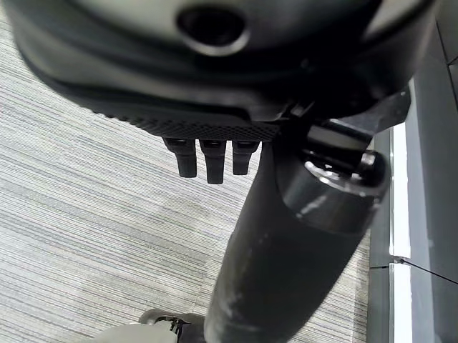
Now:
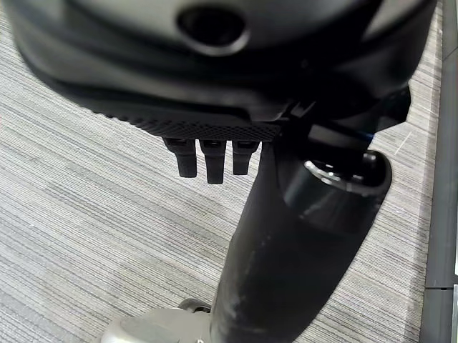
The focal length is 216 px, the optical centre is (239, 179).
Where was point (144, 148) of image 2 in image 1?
[90, 160]
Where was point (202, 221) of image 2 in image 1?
[160, 230]
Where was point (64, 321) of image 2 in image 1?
out of view
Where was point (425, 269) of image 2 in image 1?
[368, 251]
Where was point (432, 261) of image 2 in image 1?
[373, 244]
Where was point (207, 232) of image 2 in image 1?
[166, 241]
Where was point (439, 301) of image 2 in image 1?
[381, 278]
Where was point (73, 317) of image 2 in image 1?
out of view
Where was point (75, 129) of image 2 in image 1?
[9, 144]
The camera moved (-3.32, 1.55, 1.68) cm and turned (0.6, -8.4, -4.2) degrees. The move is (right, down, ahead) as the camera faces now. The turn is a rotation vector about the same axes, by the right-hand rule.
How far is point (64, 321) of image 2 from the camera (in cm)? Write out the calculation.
Same point in image 1: out of view, so can't triangulate
Depth ≈ 45.3 cm
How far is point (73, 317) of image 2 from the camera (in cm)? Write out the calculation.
Same point in image 1: out of view, so can't triangulate
Depth ≈ 45.7 cm
